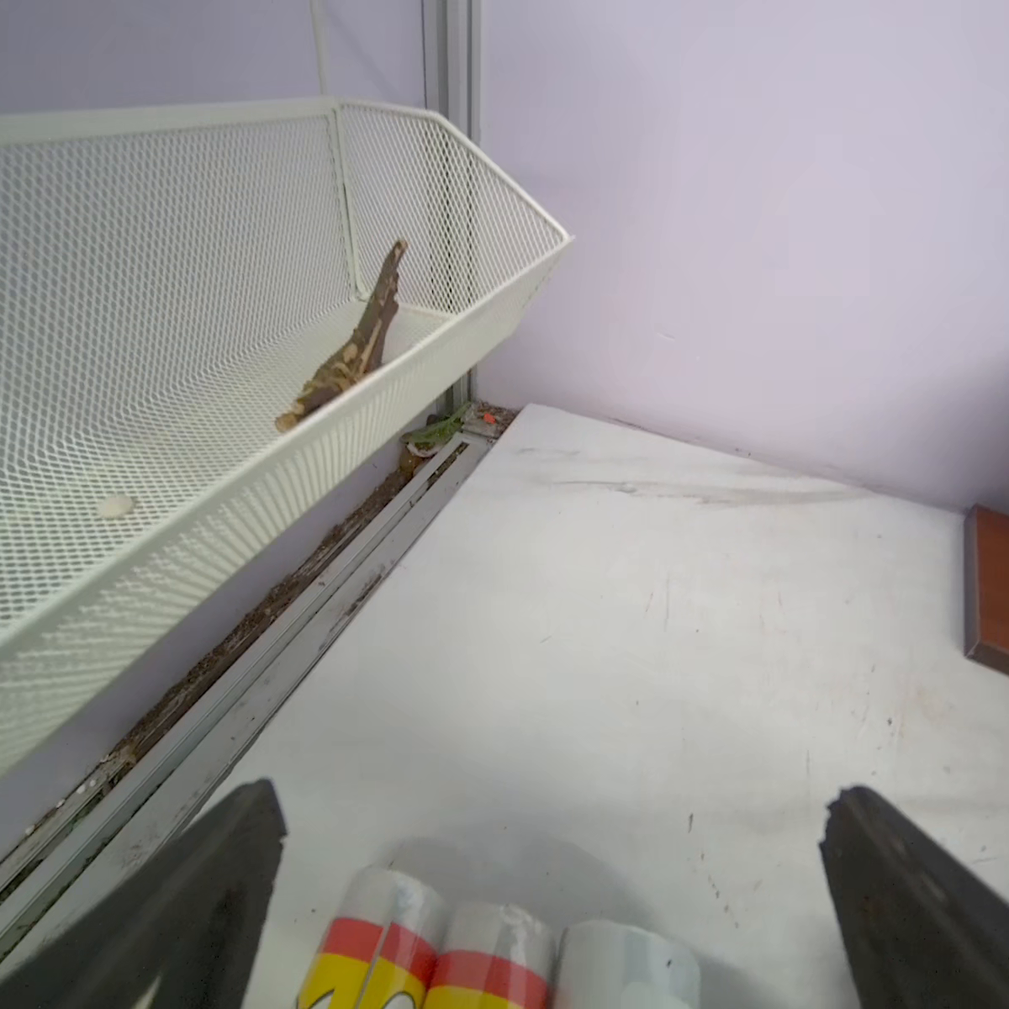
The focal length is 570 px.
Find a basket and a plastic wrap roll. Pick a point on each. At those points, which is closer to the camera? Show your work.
Basket: at (105, 229), depth ~ 20.7 cm
Plastic wrap roll: at (374, 961), depth ~ 18.4 cm
Depths: 18.4 < 20.7
Closer to the camera: plastic wrap roll
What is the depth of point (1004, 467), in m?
0.434
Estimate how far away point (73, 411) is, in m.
0.216
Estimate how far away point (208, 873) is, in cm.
7.4
